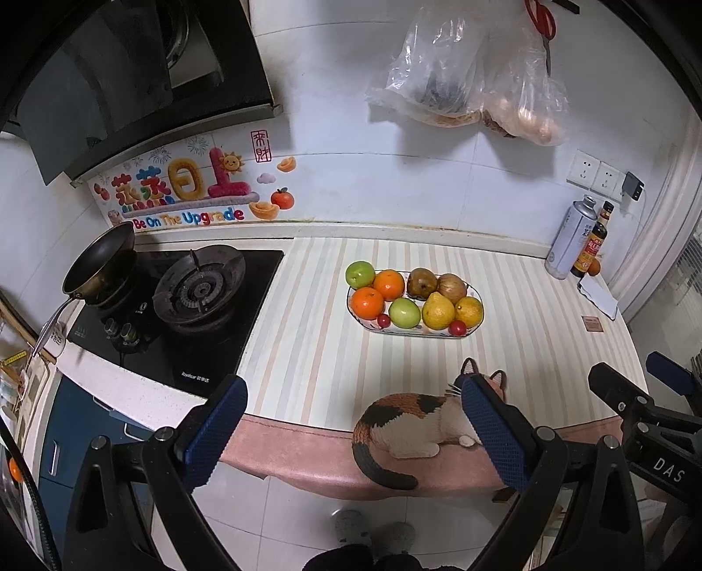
### If I'm looking through this camera, how far away is the spot at 175,378? Tell me briefly.
Depth: 17.2 in.

### How far from the camera would you say the spot at 527,285 is? Tell me briefly.
Close to 22.7 in.

### how far apart the spot at 444,433 and the spot at 184,97
Tell me briefly.
Just about 30.6 in.

